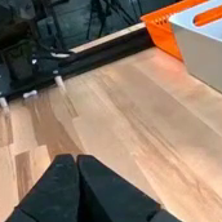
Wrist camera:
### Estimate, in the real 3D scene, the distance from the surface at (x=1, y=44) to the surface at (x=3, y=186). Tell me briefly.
Looks like 317 mm.

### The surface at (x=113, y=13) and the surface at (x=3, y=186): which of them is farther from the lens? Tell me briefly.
It would be the surface at (x=113, y=13).

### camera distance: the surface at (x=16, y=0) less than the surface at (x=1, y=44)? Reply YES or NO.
YES

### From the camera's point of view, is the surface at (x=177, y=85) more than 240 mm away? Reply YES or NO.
YES

